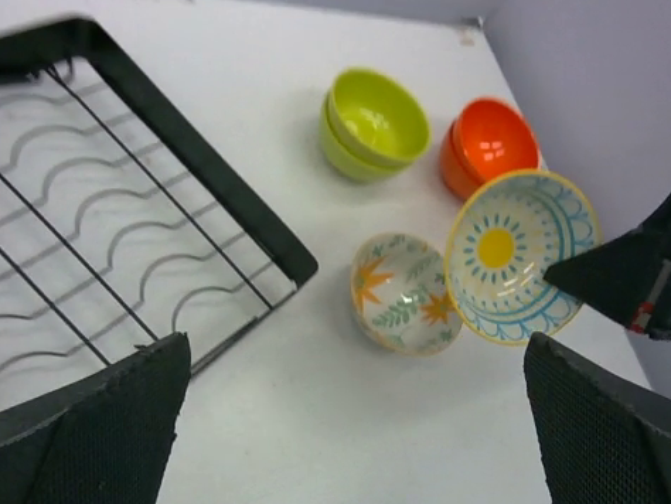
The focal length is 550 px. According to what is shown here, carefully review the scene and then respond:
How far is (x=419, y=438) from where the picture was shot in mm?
499

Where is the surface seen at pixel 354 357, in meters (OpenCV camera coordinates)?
(0.018, 0.098, 0.508)

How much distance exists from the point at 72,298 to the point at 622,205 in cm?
66.3

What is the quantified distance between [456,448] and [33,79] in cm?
48.9

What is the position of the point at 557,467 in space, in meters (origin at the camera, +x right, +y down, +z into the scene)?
(0.049, 0.048, 0.116)

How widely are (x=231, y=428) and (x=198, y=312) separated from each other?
9.6 cm

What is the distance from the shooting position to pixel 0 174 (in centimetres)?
43.3

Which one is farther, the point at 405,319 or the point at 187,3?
the point at 187,3

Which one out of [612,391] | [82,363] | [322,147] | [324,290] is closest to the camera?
[612,391]

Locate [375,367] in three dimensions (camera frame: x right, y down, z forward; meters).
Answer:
(0.038, 0.109, 0.513)

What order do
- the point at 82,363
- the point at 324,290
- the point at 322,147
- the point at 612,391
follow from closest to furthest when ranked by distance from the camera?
the point at 612,391, the point at 82,363, the point at 324,290, the point at 322,147

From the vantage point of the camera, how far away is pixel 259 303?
47.7 centimetres

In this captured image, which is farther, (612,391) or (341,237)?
(341,237)

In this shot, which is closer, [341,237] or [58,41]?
[58,41]

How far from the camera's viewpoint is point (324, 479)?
44.8 centimetres

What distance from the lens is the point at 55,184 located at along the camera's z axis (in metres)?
0.448

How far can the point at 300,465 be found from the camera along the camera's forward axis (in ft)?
1.463

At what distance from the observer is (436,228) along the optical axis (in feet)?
2.037

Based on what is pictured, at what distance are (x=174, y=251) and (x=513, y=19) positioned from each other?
2.137ft

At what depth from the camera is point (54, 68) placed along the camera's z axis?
48.8 cm

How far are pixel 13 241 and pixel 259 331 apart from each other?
0.641 feet

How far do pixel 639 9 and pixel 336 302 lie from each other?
54.0 centimetres

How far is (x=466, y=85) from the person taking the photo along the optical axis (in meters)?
0.759
